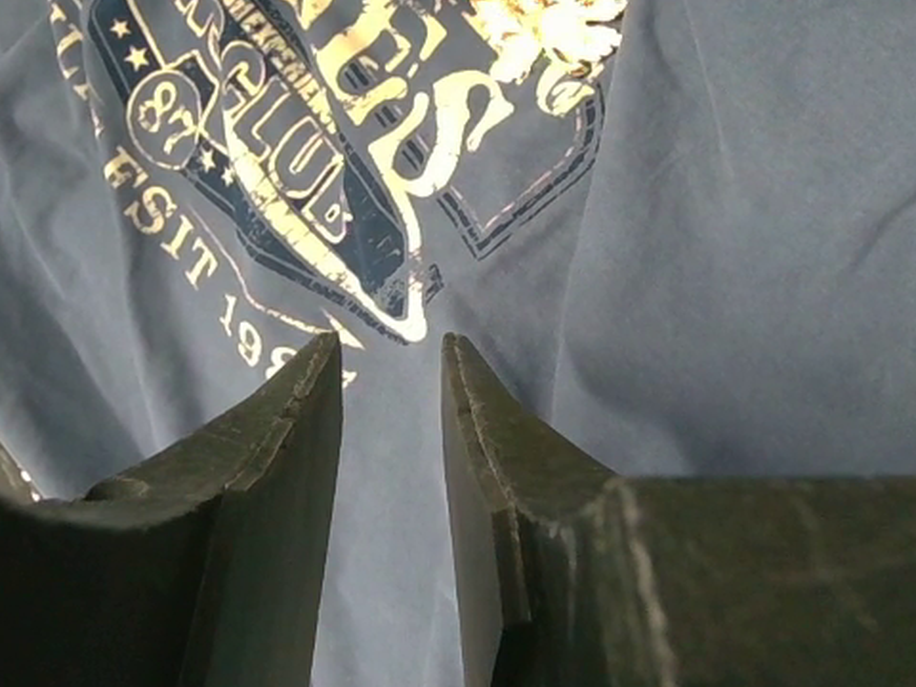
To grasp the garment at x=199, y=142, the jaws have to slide left.
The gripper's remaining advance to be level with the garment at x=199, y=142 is 0.116 m.
